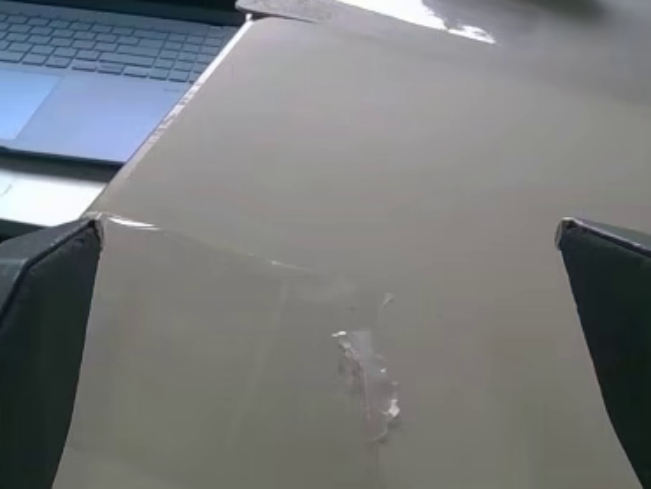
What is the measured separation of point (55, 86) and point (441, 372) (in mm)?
345

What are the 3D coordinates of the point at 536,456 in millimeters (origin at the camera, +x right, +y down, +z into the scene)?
(36, 36, 123)

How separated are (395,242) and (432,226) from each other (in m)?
0.013

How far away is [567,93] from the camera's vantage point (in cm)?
24.9

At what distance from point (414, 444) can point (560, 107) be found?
0.153 m

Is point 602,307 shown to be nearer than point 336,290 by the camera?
Yes

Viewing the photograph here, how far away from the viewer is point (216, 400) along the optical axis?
0.127 meters

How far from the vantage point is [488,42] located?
27.8 cm

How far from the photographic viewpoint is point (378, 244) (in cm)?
16.6

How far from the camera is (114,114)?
0.386 metres

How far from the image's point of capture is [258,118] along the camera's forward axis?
0.665ft

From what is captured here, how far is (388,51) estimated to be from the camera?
0.838ft

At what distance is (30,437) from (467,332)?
97mm

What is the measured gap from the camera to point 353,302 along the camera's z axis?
0.492ft

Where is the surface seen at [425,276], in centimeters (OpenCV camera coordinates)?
(2.2, 0.7, 16.0)

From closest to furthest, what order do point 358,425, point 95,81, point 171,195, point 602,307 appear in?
1. point 602,307
2. point 358,425
3. point 171,195
4. point 95,81

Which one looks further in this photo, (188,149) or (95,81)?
(95,81)

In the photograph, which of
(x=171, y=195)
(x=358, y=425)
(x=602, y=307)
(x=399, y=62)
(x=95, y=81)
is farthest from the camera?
(x=95, y=81)

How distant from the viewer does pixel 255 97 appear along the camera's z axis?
213 mm

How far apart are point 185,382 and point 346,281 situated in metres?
0.044

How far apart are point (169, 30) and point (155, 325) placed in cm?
40.4

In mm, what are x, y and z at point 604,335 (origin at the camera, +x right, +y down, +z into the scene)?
(36, 12, 95)

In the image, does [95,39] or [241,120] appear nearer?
[241,120]
